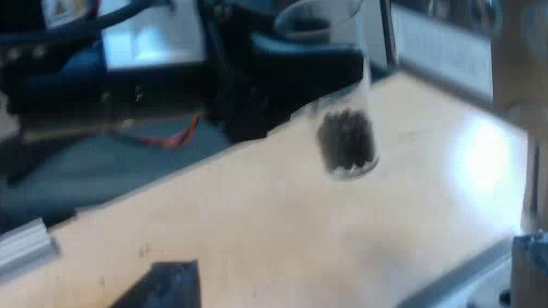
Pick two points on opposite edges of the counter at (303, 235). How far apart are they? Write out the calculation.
Real size ~ 43.3 cm
Edges: (54, 235), (500, 235)
Size in the image = 500 - 54 = 446 px
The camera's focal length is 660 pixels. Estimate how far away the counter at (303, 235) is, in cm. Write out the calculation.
Depth = focal length * real size / size in the image = 660 * 43.3 / 446 = 64.1 cm
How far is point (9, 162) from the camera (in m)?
1.206
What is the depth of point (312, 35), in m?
0.407
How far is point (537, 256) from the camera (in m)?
0.107
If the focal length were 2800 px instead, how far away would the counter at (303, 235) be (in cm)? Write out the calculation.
Depth = focal length * real size / size in the image = 2800 * 43.3 / 446 = 271.8 cm
